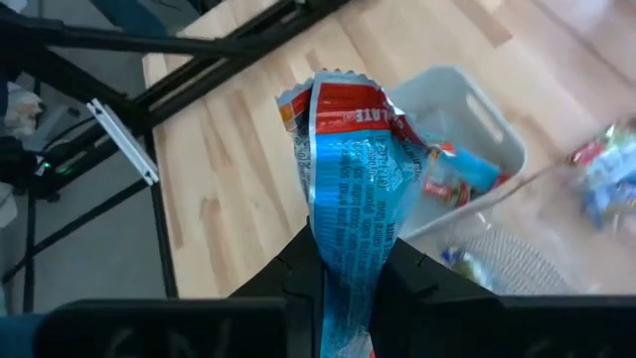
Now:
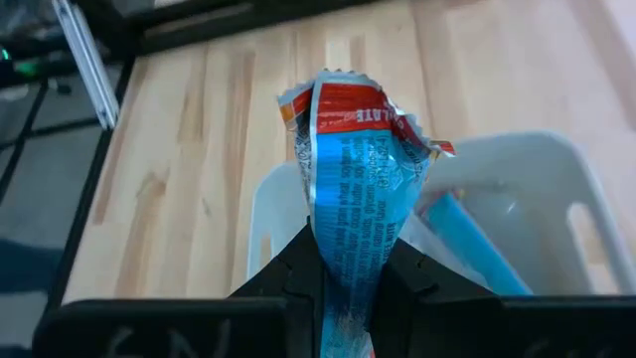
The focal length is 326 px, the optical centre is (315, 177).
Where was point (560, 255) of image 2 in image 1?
[477, 128]
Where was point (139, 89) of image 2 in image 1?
[166, 148]
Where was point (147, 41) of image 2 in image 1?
[154, 114]
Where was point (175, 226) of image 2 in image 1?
[238, 223]
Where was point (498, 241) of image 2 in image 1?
[446, 139]
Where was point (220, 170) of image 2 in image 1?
[253, 175]
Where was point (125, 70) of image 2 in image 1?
[147, 140]
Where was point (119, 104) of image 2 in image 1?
[156, 164]
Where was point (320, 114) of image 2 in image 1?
moved
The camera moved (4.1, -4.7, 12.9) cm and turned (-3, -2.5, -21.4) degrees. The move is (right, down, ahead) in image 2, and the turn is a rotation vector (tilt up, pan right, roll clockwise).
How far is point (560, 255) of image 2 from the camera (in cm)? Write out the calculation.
Match in image 1: (477, 128)
Lens distortion: small
With the camera's turn undone = (477, 128) rotated by (3, 2.5, 21.4) degrees = (506, 177)
Shift in y = 177 - 255 = -78 px
Pixels from centre = 177 - 177 = 0 px
Depth = (focal length * move down - pixels from centre * move ahead) / shift = (326 * (-4.7) - 0 * 12.9) / (-78) = (-1532.2 - 0) / (-78) = -1532.2 / (-78) = 19.6 cm
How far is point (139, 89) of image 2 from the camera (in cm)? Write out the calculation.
Match in image 1: (166, 148)
Lens distortion: small
With the camera's turn undone = (166, 148) rotated by (3, 2.5, 21.4) degrees = (205, 82)
Shift in x = 205 - 139 = 66 px
Pixels from centre = 205 - 315 = -110 px
Depth = (focal length * move right - pixels from centre * move ahead) / shift = (326 * 4.1 - (-110) * 12.9) / 66 = (1336.6 - (-1419)) / 66 = 2755.6 / 66 = 41.8 cm
